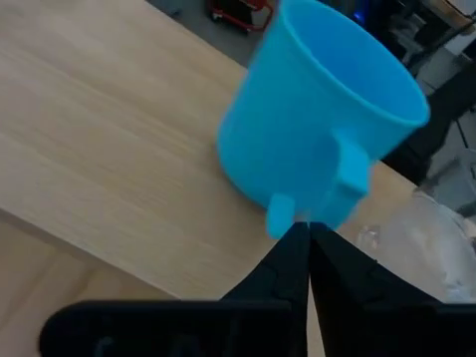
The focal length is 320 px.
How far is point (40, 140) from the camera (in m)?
0.145
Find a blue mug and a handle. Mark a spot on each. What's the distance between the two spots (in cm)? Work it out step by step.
Blue mug: at (329, 106), depth ≈ 12.6 cm
Handle: at (351, 187), depth ≈ 11.4 cm
Difference across the image ≈ 3.2 cm
Depth difference = 12.6 - 11.4 = 1.2 cm
Total distance = sqrt(difference across the image^2 + depth difference^2) = sqrt(3.2^2 + 1.2^2) = 3.4 cm
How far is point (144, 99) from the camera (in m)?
0.194
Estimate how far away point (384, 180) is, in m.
0.283
